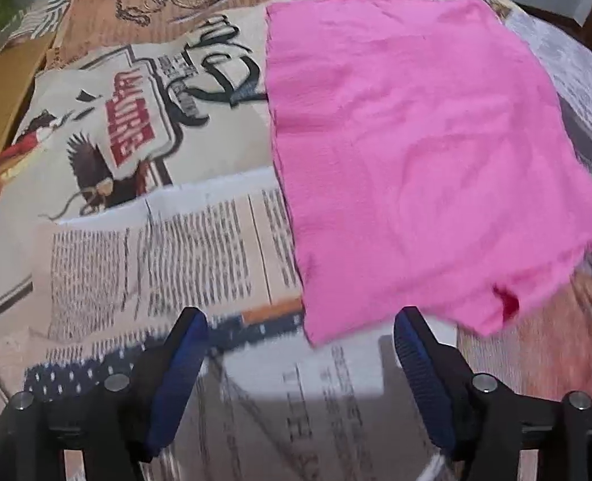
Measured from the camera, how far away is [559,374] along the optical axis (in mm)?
119

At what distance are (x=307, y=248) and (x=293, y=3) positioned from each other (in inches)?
11.73

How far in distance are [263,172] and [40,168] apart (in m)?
0.204

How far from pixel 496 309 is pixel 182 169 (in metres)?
0.207

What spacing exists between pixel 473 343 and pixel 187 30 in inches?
19.50

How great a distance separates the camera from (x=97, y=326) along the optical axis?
0.182m

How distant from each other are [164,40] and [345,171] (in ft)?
1.265

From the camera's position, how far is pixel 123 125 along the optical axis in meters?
0.256

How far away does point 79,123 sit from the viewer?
0.262 meters

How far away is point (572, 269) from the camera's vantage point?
6.19 inches

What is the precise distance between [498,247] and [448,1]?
333 millimetres

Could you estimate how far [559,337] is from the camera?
0.427 feet

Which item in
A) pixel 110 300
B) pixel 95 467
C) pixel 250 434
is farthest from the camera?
pixel 110 300

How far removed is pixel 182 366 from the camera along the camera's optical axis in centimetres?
9.4

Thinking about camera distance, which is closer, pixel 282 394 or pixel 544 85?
pixel 282 394

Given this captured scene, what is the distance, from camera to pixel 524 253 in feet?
0.545

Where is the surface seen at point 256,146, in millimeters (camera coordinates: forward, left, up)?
(229, 27, 63)

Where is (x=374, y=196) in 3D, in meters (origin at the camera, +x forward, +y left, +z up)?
(0.192, -0.044, 0.025)

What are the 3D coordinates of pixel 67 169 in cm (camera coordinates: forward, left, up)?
(24.2, 19.1, 5.7)

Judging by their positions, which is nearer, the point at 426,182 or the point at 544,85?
the point at 426,182

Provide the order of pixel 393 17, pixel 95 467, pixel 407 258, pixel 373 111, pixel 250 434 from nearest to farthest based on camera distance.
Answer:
pixel 95 467 → pixel 250 434 → pixel 407 258 → pixel 373 111 → pixel 393 17

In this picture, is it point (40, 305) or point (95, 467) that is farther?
point (40, 305)

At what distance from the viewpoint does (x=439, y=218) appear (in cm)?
18.2
